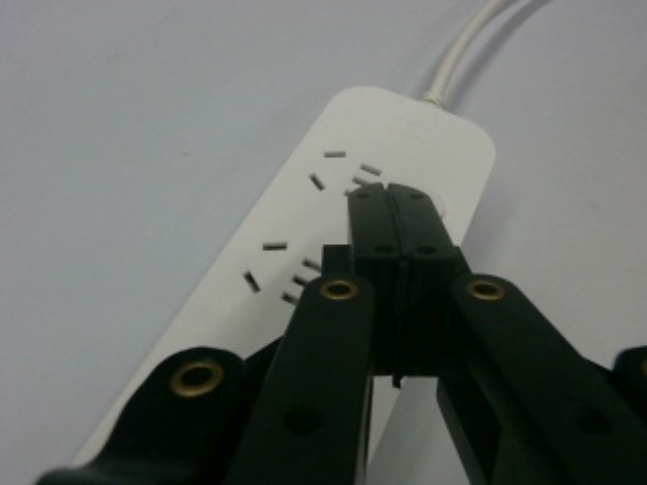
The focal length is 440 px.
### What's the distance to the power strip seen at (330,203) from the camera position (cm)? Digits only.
15.1

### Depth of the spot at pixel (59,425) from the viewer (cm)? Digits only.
14.9

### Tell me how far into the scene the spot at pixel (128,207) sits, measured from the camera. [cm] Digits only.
19.0

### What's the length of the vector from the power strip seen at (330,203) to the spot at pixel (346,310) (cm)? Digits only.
8.2

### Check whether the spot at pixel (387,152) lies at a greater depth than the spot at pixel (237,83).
No

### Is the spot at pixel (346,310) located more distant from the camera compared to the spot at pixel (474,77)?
No

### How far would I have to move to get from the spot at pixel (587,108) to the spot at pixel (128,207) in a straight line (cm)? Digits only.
22.3

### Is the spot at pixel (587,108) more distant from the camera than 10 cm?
Yes

